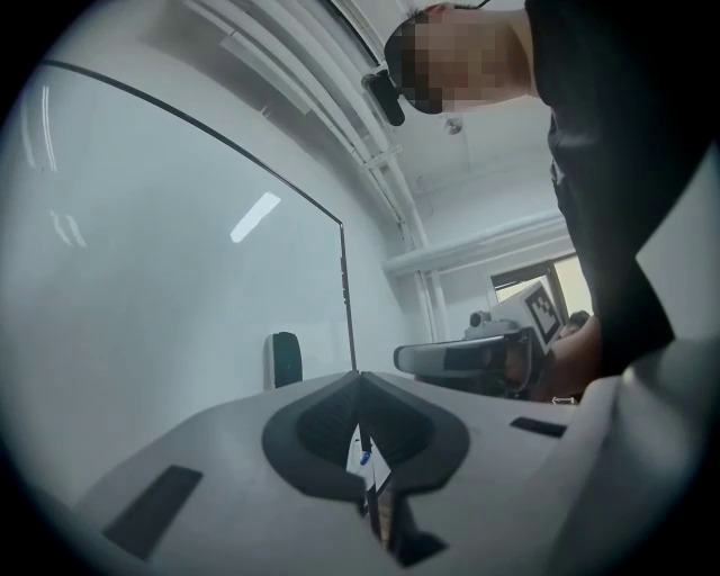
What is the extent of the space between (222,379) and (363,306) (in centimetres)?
112.0

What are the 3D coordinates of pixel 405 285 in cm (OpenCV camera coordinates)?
(58.4, -3.9, 214.9)

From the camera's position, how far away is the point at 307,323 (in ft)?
1.364

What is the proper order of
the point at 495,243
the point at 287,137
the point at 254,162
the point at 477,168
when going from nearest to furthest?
1. the point at 254,162
2. the point at 287,137
3. the point at 495,243
4. the point at 477,168

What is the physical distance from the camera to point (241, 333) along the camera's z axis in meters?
0.270

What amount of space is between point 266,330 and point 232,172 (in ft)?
1.225

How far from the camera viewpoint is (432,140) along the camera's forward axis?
1613 mm

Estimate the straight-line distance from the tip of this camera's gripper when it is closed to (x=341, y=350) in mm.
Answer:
417

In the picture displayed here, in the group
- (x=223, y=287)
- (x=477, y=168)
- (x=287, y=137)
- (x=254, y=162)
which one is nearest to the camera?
(x=223, y=287)

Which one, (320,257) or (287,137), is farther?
(287,137)

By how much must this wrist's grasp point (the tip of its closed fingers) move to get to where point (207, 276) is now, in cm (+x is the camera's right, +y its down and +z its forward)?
(-27.4, -7.4, 12.7)

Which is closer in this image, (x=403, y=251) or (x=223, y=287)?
(x=223, y=287)

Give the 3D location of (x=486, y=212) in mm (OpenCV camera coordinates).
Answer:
(1587, -961, 1744)

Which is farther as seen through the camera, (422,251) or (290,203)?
(422,251)

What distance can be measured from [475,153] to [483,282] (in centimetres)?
178.2

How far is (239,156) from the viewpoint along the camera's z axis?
311 millimetres

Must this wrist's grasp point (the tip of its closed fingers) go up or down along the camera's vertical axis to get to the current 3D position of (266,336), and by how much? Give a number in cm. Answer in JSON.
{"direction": "down", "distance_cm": 4.6}

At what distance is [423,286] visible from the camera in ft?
6.497

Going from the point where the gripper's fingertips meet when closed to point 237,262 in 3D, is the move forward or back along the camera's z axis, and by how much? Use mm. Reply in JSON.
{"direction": "forward", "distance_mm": 183}

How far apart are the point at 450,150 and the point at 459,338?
2.409 meters

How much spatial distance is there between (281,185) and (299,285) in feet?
1.009

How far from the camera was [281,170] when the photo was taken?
0.873 metres

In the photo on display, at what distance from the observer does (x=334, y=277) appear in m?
0.562

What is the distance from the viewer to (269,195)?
15.29 inches

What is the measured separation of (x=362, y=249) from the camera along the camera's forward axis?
1.571 m

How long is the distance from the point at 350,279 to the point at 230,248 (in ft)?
3.218

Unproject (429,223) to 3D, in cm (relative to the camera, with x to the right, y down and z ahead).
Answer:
(89.4, -84.6, 204.2)
